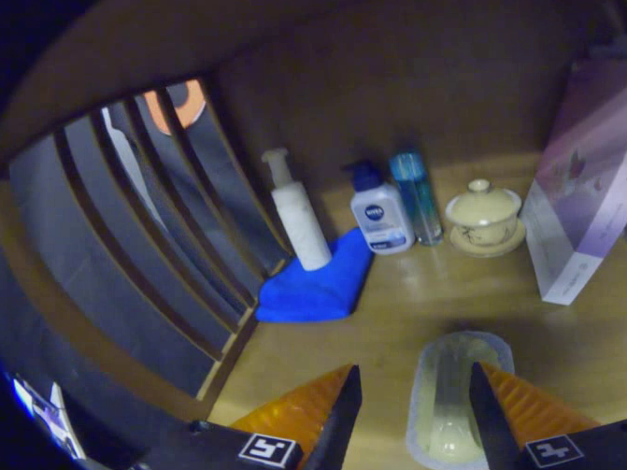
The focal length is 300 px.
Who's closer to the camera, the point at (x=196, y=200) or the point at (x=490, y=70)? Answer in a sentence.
Checking the point at (x=196, y=200) against the point at (x=490, y=70), the one with less depth is the point at (x=490, y=70).

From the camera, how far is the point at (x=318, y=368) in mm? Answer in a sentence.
The z-distance from the camera to the point at (x=318, y=368) is 264 mm.

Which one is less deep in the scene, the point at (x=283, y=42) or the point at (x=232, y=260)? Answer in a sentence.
Weighing the point at (x=283, y=42) against the point at (x=232, y=260) for camera distance, the nearer is the point at (x=283, y=42).

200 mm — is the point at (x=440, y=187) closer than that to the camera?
No

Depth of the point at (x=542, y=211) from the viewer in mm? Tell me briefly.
The depth of the point at (x=542, y=211) is 233 mm.

